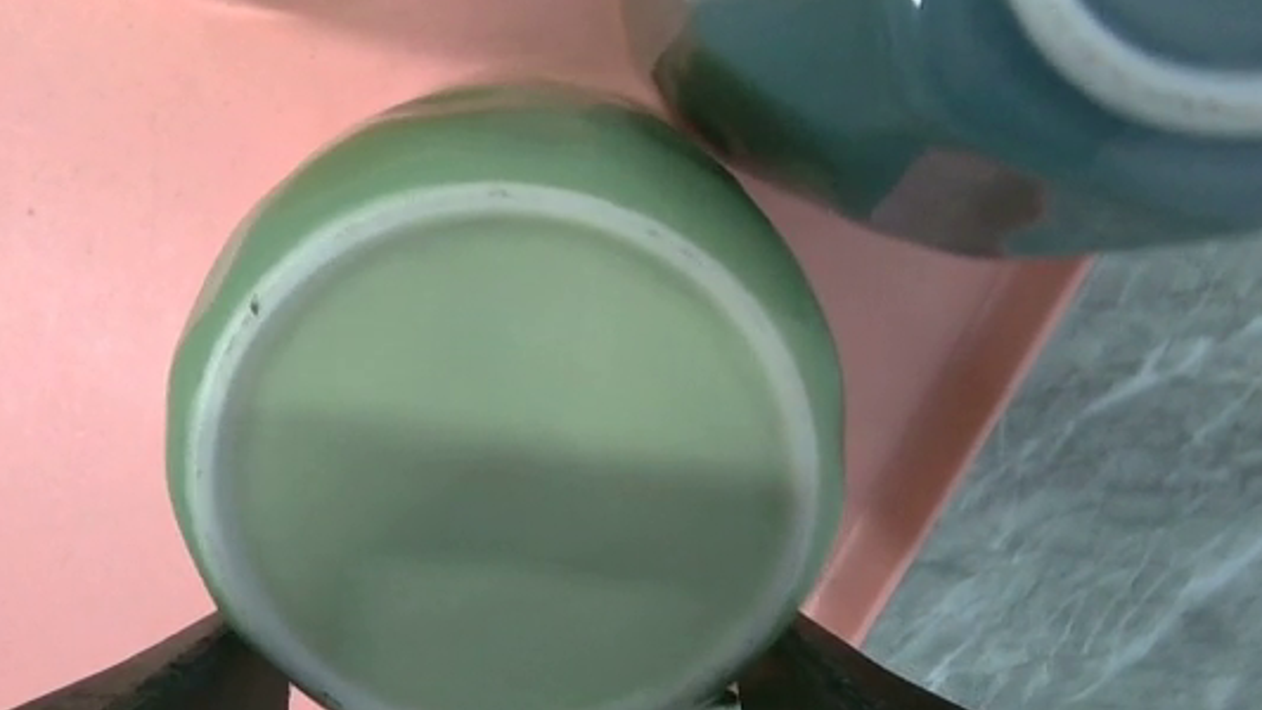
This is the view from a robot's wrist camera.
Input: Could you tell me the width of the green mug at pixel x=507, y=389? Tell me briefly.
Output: Just about 7.7 centimetres.
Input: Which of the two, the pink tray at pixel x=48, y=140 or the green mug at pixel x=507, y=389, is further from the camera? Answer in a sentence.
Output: The pink tray is farther.
